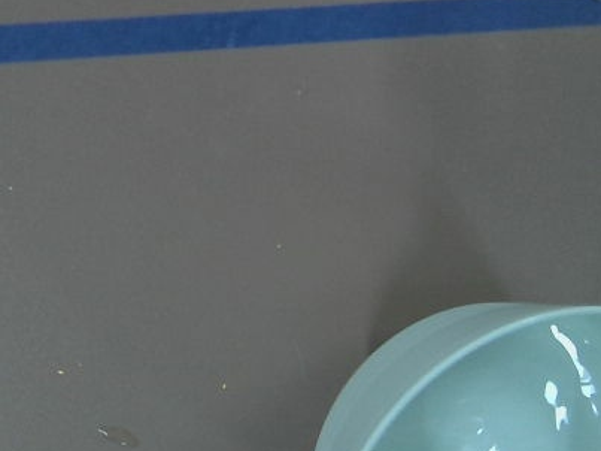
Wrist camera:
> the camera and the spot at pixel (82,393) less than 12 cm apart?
No.
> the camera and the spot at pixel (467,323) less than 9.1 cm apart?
No.
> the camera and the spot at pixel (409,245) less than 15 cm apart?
No.
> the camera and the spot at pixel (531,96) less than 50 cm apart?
Yes.
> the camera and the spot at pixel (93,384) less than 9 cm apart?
No.
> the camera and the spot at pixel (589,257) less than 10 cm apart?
No.
